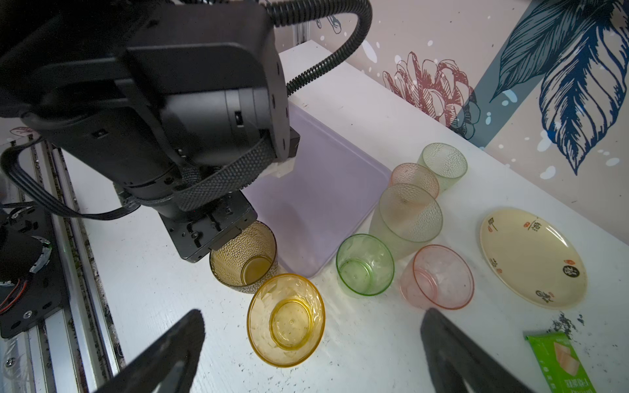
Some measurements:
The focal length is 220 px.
In the picture from the camera on the wrist, what's the up/down difference between the green packet and the gripper's direction line? Answer in inches. Return JSON. Count down as positive. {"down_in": 8.6}
how far is the lilac tray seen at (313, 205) in front of gripper along the direction its pointing
Answer in inches. Return JSON. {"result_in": 11.5}
The gripper needs to line up with the green packet; what side-to-side move does that take? Answer in inches. Return JSON. Count left as positive. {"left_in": -12.3}
The green packet — how far ahead of the fingertips along the approach axis? Answer in inches. Return JSON. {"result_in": 3.6}
